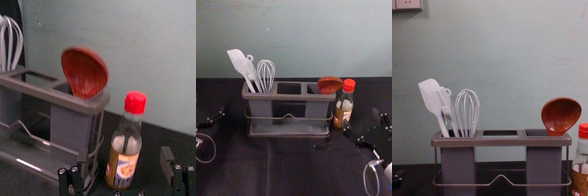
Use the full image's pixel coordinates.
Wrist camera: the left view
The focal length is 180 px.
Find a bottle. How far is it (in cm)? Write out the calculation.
Location: (124, 160)
Opposite edges: (111, 137), (141, 143)
Size in pixels = √((141 - 111)² + (143 - 137)²) = 31 px
Actual size ≈ 4.6 cm
Distance = focal length · actual size / size in pixels = 180 · 4.6 / 31 = 26.7 cm
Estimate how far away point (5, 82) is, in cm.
25.6
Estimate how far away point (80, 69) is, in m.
0.214
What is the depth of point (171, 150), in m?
0.419
